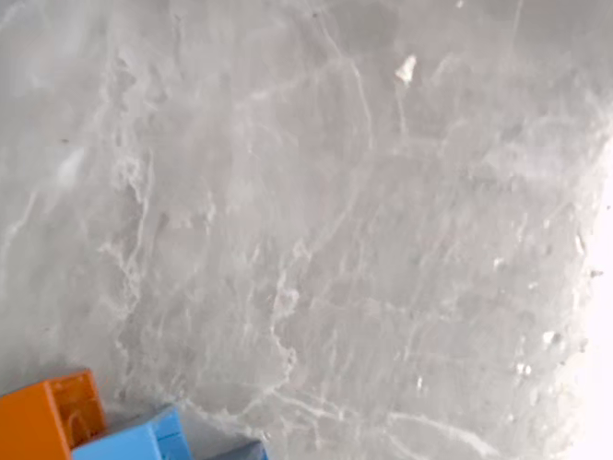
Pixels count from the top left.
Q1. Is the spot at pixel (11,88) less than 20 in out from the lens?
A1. Yes

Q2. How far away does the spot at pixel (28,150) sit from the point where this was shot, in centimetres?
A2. 17 cm

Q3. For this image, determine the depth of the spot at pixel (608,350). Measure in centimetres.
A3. 16 cm

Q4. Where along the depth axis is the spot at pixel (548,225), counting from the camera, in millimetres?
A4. 166 mm

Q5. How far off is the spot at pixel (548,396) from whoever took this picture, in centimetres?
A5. 16 cm

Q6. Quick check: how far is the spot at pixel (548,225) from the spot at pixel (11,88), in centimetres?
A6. 15 cm

